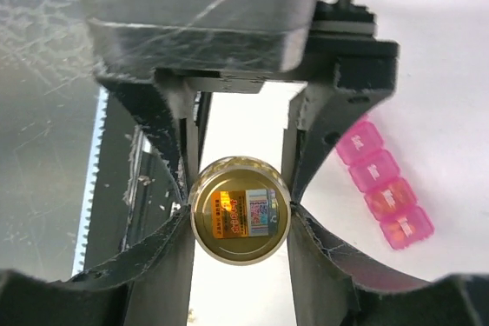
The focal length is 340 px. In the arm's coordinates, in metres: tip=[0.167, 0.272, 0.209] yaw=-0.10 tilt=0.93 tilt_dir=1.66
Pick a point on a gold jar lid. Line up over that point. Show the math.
Gold jar lid: pixel (239, 196)
Spot straight below the gripper: (241, 209)
Gap right in the picture ~ 0.003 m
Gap up in the picture ~ 0.006 m
Picture right, in the arm's axes = (cos(yaw), sin(yaw)) = (cos(-0.10), sin(-0.10)) = (0.995, -0.100)
Picture up, in the arm's axes = (-sin(yaw), cos(yaw)) = (0.100, 0.995)
Move = gap right * picture right + gap up * picture up = 0.003 * (0.995, -0.100) + 0.006 * (0.100, 0.995) = (0.004, 0.006) m
Target = tip + move = (0.167, 0.272) + (0.004, 0.006) = (0.171, 0.278) m
Length of the move = sqrt(0.004**2 + 0.006**2) = 0.007 m
Lined up before the move (within 0.02 m)? 0.007 < 0.02, so yes
